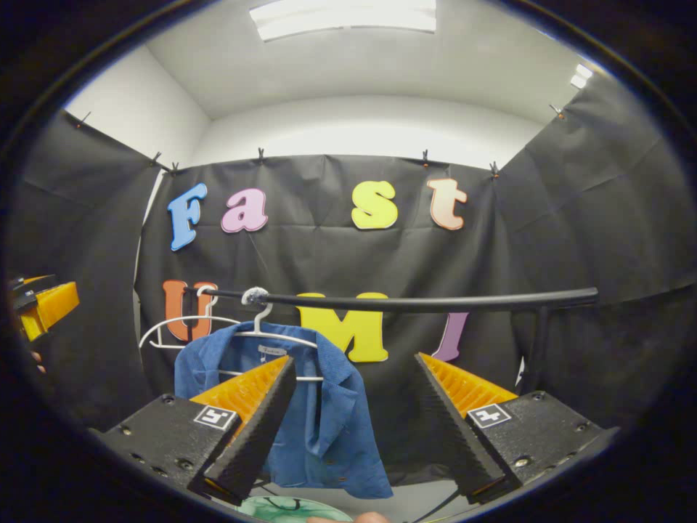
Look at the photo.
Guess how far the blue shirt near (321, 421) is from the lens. 33.5 cm
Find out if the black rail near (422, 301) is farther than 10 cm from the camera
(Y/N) Y
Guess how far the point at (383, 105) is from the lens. 197.6 cm
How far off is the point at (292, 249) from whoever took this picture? 89.5 cm
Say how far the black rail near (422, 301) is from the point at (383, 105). 266.0 cm
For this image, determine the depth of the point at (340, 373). 36.3 cm
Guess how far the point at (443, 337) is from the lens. 81.8 cm
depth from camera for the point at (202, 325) 76.6 cm
